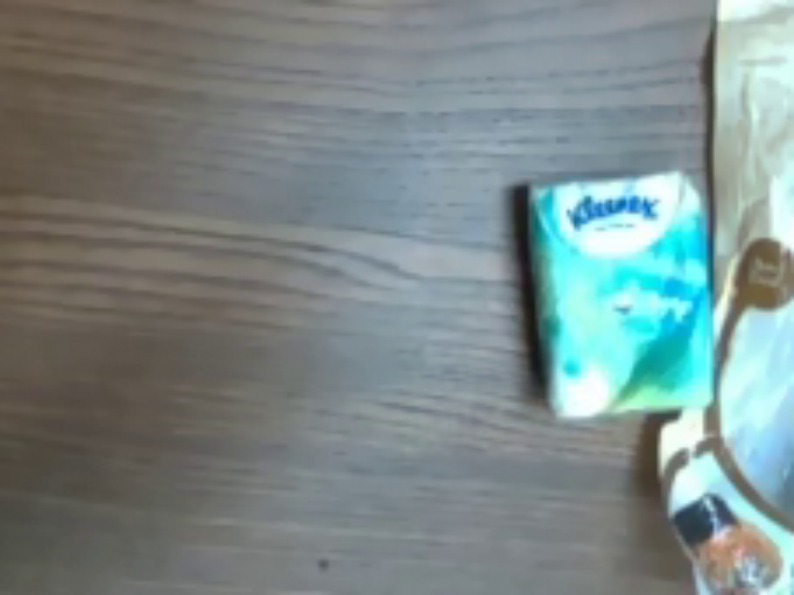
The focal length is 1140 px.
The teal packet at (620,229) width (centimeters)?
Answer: 5.3 cm
